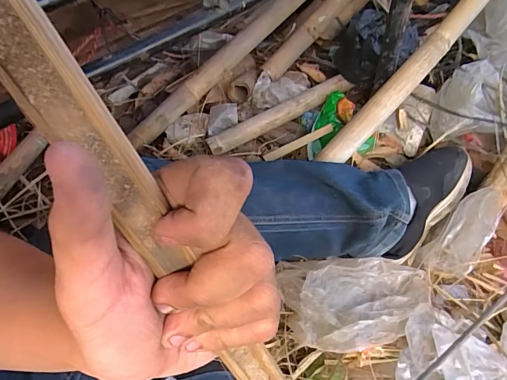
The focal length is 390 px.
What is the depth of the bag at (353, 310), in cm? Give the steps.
Endpoints: (282, 301), (429, 297)
Physical span ≈ 20.1 cm
Span in the image = √((429 − 282)² + (301 − 297)²) = 147 px
Distance from the camera = focal length × physical span ÷ span in the image = 390 × 20.1 ÷ 147 = 53.3 cm
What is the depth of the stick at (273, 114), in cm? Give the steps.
Endpoints: (209, 148), (348, 81)
Physical span ≈ 29.8 cm
Span in the image = √((348 − 209)² + (148 − 81)²) = 154 px
Distance from the camera = focal length × physical span ÷ span in the image = 390 × 29.8 ÷ 154 = 75.5 cm
